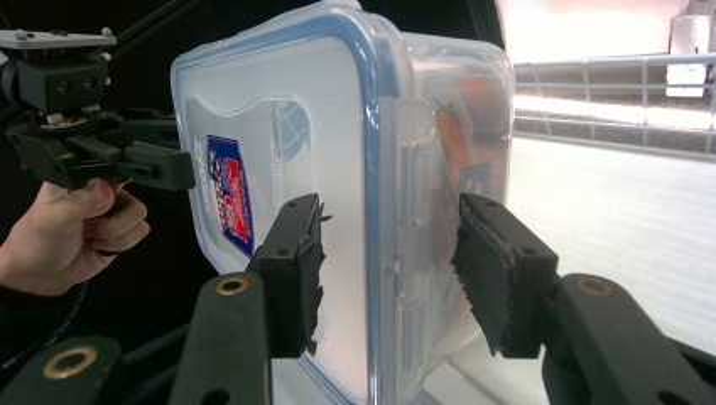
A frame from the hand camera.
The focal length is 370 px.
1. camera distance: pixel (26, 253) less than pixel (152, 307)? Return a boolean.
true
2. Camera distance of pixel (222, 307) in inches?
2.4
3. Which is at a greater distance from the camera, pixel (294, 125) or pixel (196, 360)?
pixel (294, 125)
